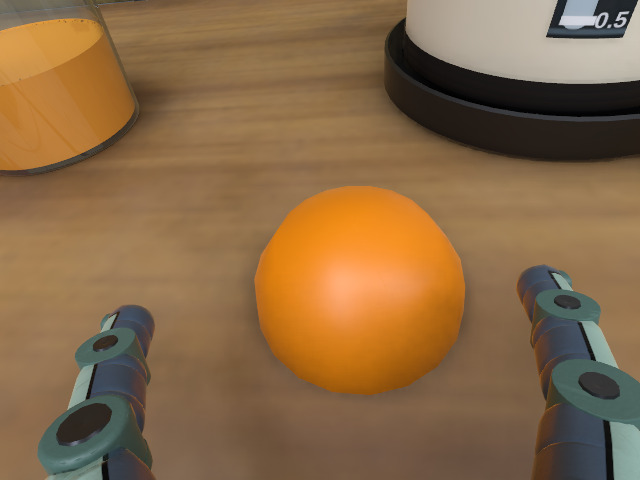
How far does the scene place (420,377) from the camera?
4.58 inches

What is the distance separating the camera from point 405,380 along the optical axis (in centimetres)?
11.3

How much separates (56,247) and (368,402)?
0.513 feet

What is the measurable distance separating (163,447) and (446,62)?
0.20 metres

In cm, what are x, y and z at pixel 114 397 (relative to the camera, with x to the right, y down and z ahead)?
(-3.4, 2.6, 6.1)

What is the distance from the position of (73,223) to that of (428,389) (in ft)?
0.58

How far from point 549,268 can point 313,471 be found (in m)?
0.08

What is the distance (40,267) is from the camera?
165 mm

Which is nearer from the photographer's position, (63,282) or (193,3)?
(63,282)

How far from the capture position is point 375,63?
26.7 centimetres

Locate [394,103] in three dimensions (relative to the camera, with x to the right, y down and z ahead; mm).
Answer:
(45, -82, 223)

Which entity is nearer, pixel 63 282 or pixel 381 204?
pixel 381 204

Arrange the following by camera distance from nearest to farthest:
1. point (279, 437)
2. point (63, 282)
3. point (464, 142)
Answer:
point (279, 437) → point (63, 282) → point (464, 142)

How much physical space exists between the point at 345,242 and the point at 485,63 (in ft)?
0.41

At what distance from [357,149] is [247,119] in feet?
0.26

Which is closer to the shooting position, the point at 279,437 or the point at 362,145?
the point at 279,437

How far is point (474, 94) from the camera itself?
183 mm

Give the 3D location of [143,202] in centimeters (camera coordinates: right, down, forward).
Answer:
(-8.9, -1.9, 18.8)

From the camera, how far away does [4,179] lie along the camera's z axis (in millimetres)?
214

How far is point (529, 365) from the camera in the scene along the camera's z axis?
0.379 ft

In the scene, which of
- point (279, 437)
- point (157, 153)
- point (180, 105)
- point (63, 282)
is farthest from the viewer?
point (180, 105)

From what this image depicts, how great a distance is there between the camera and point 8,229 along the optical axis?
184mm

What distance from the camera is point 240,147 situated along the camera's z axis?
0.696ft
